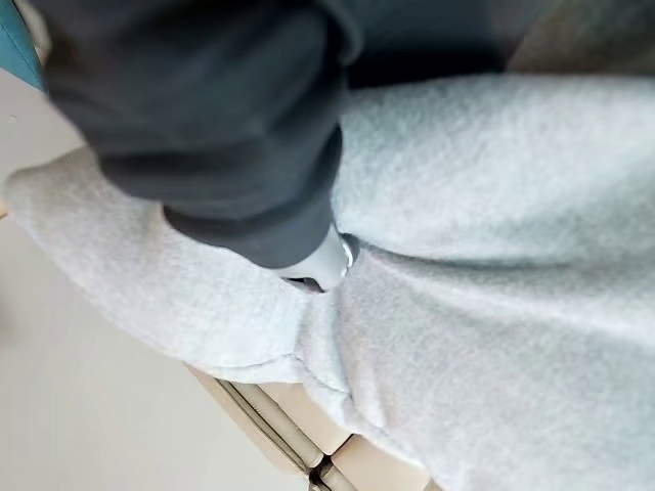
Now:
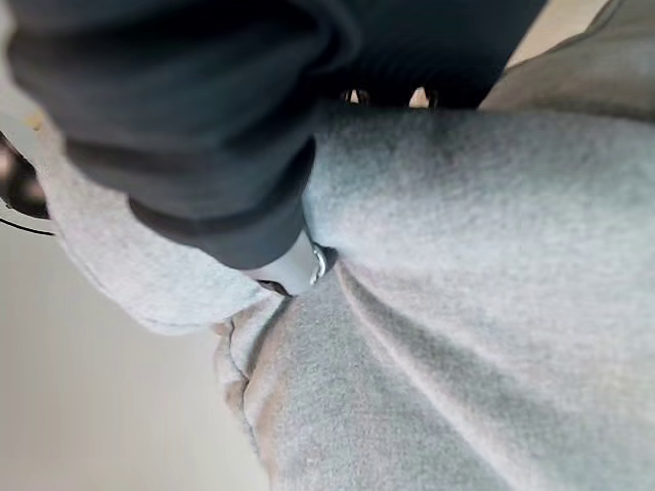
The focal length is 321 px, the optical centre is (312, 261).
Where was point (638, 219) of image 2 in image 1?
out of view
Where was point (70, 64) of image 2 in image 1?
on the gripper
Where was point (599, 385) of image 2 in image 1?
out of view
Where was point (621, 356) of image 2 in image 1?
out of view
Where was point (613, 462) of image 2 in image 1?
out of view
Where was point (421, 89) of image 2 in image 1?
out of view
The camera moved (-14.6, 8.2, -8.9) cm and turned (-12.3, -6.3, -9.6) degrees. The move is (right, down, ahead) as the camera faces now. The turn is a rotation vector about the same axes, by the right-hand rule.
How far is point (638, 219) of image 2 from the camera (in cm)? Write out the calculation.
In image 1: out of view, so can't triangulate
Depth ≈ 7.5 cm
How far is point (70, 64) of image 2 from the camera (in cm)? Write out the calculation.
In image 1: it moves with the camera, so can't triangulate
Depth ≈ 4.5 cm
